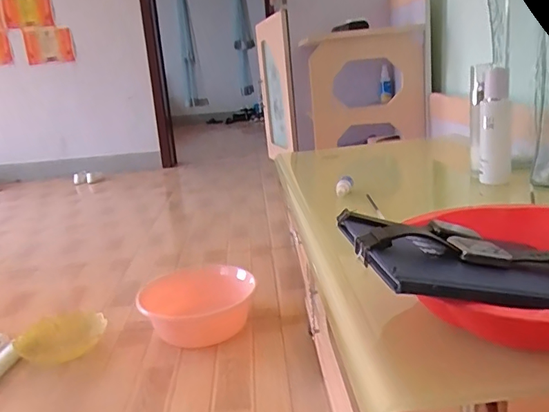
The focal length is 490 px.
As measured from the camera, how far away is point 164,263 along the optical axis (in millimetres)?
2175

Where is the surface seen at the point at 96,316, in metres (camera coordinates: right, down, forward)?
(-0.567, 0.352, 1.565)

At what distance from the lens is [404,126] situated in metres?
1.331

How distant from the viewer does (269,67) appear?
1.518m

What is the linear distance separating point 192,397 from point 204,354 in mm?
212

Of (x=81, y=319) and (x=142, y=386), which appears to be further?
(x=81, y=319)

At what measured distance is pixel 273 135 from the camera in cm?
178.5

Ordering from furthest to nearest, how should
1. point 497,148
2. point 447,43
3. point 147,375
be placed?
point 147,375
point 447,43
point 497,148

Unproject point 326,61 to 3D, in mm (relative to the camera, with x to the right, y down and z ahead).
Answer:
(123, -338, 1155)

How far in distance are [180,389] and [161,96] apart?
1.953 meters

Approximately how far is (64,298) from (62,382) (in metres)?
0.595

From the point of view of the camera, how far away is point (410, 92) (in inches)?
49.26

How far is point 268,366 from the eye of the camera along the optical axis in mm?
1285

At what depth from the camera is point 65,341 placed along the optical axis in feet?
4.896

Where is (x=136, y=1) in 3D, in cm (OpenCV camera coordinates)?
(-62.5, -92.6, 222.5)

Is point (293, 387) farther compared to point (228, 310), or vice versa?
point (228, 310)

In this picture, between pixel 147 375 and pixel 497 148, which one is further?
pixel 147 375

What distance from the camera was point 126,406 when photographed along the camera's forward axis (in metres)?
1.180

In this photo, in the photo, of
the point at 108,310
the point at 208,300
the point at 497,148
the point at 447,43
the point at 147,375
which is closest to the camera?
the point at 497,148

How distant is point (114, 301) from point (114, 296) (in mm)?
18

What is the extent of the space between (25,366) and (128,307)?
0.472 meters

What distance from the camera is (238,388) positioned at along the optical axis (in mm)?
1183

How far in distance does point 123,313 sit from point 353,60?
128.0cm
